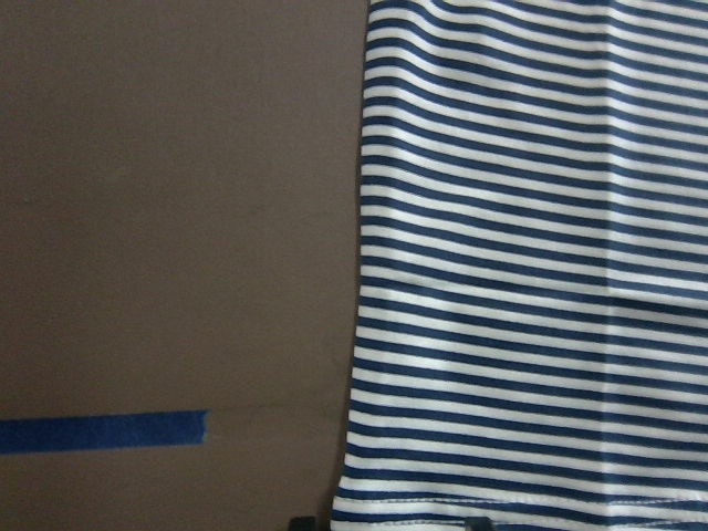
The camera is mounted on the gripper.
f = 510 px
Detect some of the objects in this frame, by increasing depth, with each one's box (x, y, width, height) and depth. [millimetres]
blue tape strip: [0, 410, 208, 44], 157 mm
striped cloth: [332, 0, 376, 531], 168 mm

